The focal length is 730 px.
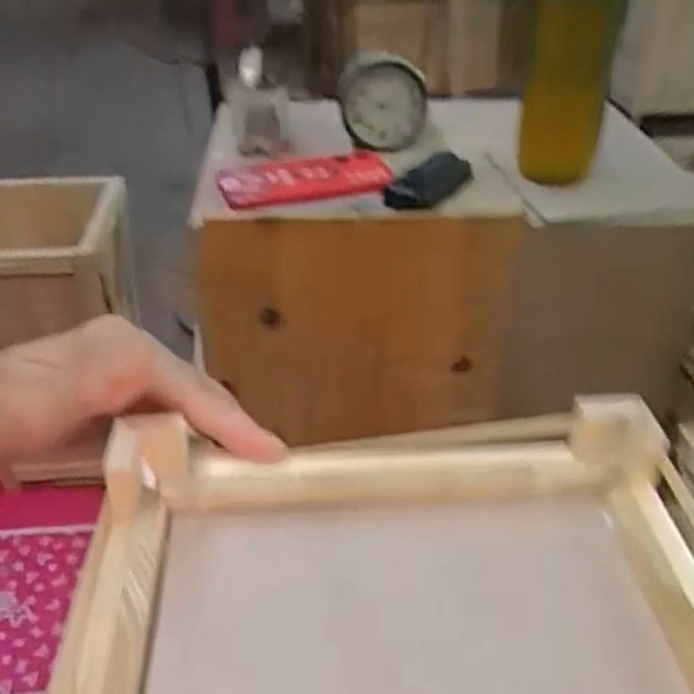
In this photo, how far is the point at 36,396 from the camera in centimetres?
28.2

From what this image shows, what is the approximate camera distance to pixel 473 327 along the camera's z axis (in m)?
0.67

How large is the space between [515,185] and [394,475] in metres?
0.50

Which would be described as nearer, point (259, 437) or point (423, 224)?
point (259, 437)

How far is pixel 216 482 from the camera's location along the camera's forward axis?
29.0 centimetres

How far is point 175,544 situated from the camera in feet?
0.93

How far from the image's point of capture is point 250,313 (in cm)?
69.3

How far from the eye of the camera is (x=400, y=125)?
79.2 cm

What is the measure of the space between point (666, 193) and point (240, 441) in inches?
25.01

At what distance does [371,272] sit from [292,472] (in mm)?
343

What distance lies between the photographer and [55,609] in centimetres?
102.3

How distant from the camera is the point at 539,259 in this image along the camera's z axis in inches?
25.25

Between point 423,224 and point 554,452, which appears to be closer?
point 554,452

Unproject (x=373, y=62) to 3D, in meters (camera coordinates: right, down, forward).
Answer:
(0.027, -0.289, 0.744)

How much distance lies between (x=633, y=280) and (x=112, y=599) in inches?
22.83

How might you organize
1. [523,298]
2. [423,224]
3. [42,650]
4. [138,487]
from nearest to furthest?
[138,487], [423,224], [523,298], [42,650]

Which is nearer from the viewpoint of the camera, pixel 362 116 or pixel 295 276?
pixel 295 276

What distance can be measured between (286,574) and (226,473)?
46 millimetres

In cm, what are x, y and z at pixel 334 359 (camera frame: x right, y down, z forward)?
(-1.3, 1.3, 72.2)

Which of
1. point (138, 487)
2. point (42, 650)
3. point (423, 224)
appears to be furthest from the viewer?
point (42, 650)

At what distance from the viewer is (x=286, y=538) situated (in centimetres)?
28.9

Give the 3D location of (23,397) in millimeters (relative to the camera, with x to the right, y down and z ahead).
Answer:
(-126, 20, 285)

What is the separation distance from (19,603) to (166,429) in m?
0.90
